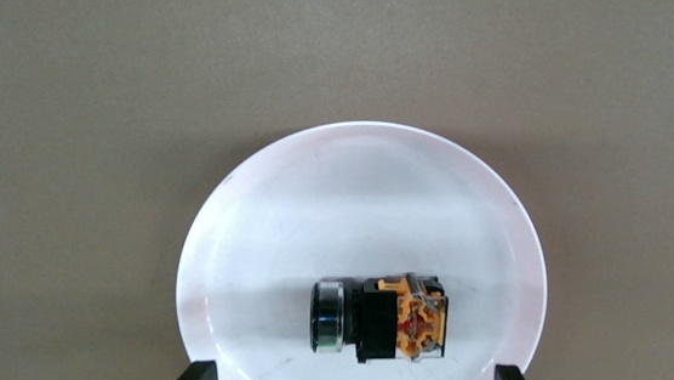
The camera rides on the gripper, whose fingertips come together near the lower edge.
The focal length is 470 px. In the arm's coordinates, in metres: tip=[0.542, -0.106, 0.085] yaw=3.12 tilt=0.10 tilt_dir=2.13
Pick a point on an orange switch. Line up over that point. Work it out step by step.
Orange switch: pixel (381, 317)
Where the gripper would land: (359, 302)
Gap right in the picture ~ 0.010 m
Gap up in the picture ~ -0.007 m
Picture right, in the arm's axes = (cos(yaw), sin(yaw)) = (cos(3.12), sin(3.12)) = (-1.000, 0.022)
Picture up, in the arm's axes = (-sin(yaw), cos(yaw)) = (-0.022, -1.000)
Move = gap right * picture right + gap up * picture up = 0.010 * (-1.000, 0.022) + (-0.007) * (-0.022, -1.000) = (-0.010, 0.007) m
Goal = tip + move = (0.542, -0.106) + (-0.010, 0.007) = (0.532, -0.099) m
Length of the move = sqrt((-0.010)**2 + 0.007**2) = 0.012 m
Lined up before moving (within 0.02 m)? 0.012 < 0.02, so yes
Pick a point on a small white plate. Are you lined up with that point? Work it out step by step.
Small white plate: pixel (243, 216)
Where the gripper would land: (359, 302)
Gap right in the picture ~ -0.058 m
Gap up in the picture ~ 0.039 m
Picture right, in the arm's axes = (cos(yaw), sin(yaw)) = (cos(3.12), sin(3.12)) = (-1.000, 0.022)
Picture up, in the arm's axes = (-sin(yaw), cos(yaw)) = (-0.022, -1.000)
Move = gap right * picture right + gap up * picture up = -0.058 * (-1.000, 0.022) + 0.039 * (-0.022, -1.000) = (0.057, -0.040) m
Goal = tip + move = (0.542, -0.106) + (0.057, -0.040) = (0.599, -0.146) m
Length of the move = sqrt(0.057**2 + (-0.040)**2) = 0.070 m
Lined up (within 0.02 m)? 0.070 >= 0.02, so no
